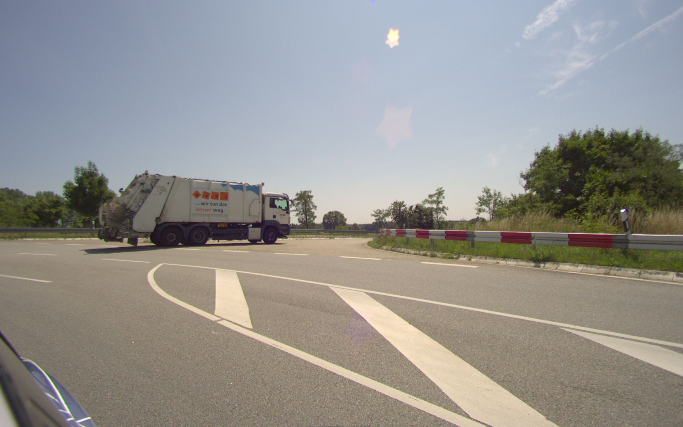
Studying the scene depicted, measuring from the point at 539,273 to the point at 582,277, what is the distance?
79 centimetres

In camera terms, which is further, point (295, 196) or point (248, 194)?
point (295, 196)

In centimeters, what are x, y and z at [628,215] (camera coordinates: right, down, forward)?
(952, 11, 1156)

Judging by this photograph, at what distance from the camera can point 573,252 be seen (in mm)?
8731

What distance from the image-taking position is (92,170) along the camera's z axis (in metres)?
35.1

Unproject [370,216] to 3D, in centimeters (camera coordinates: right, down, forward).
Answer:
(575, 76, 5916)

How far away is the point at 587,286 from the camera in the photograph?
20.6 ft

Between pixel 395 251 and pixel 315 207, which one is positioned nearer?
pixel 395 251

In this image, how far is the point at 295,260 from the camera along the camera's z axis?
11.2 meters

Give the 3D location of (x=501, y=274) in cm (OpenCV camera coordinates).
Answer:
(358, 130, 769)

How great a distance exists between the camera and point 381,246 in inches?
658

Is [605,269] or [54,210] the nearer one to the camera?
[605,269]

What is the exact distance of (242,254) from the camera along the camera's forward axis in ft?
43.8

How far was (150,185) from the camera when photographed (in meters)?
16.9

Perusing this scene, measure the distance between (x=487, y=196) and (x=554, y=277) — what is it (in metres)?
66.3

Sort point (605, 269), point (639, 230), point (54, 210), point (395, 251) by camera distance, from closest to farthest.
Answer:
point (605, 269)
point (639, 230)
point (395, 251)
point (54, 210)

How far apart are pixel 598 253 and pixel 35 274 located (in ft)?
47.5

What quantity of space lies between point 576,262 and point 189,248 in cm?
1547

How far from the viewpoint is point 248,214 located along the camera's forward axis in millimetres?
19936

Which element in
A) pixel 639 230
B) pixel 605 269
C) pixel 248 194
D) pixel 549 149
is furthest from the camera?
pixel 549 149

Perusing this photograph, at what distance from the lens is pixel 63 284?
8026 mm

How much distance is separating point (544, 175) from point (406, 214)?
3368 centimetres

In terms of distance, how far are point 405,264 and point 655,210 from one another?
9.02m
